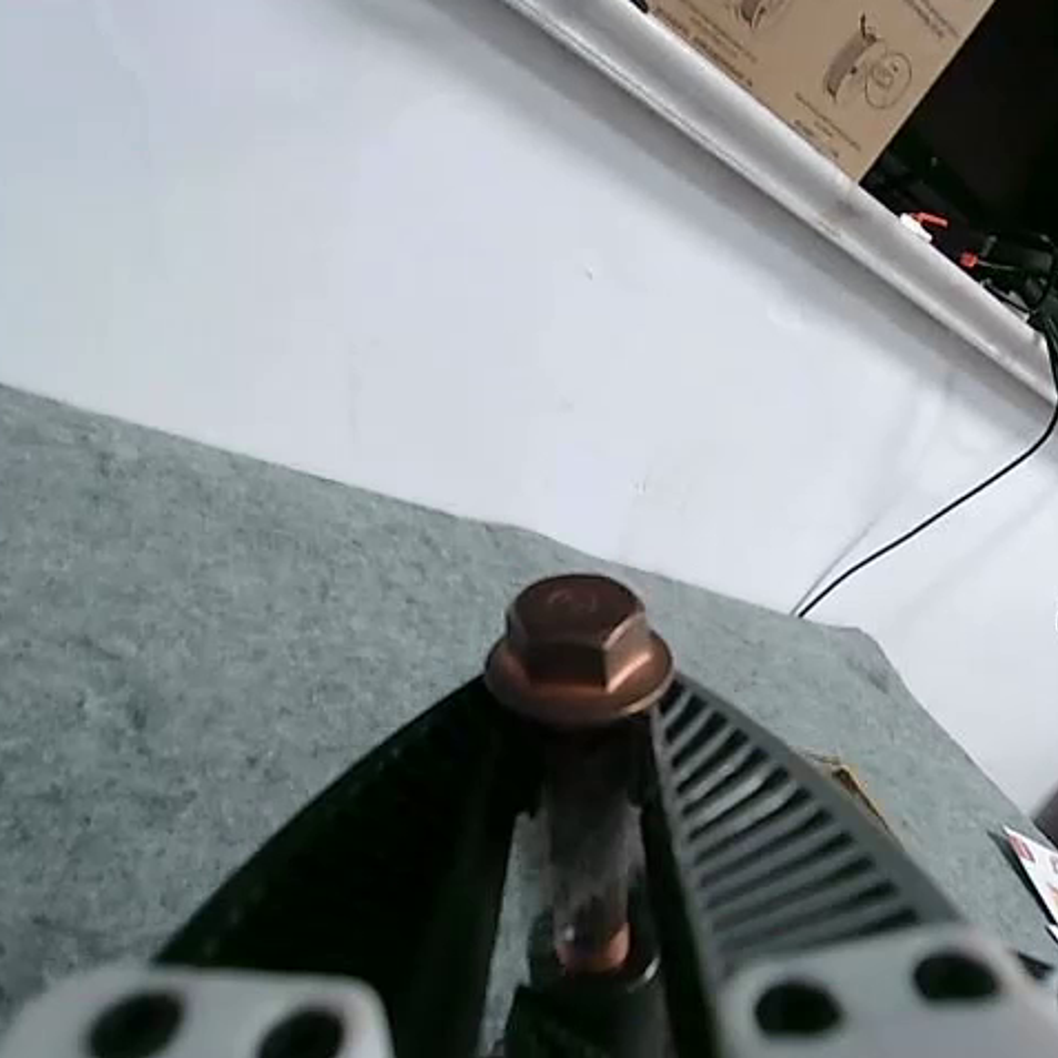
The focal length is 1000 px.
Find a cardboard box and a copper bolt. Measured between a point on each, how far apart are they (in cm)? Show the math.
Cardboard box: pixel (839, 67), depth ≈ 53.3 cm
Copper bolt: pixel (577, 659), depth ≈ 12.5 cm
Difference across the image ≈ 29.3 cm
Depth difference = 53.3 - 12.5 = 40.8 cm
Straight-line distance = sqrt(difference across the image^2 + depth difference^2) = sqrt(29.3^2 + 40.8^2) = 50.2 cm
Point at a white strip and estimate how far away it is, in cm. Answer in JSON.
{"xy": [657, 67], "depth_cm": 43.4}
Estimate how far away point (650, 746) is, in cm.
11.9
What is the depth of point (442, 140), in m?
0.434
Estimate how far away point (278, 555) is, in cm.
42.0
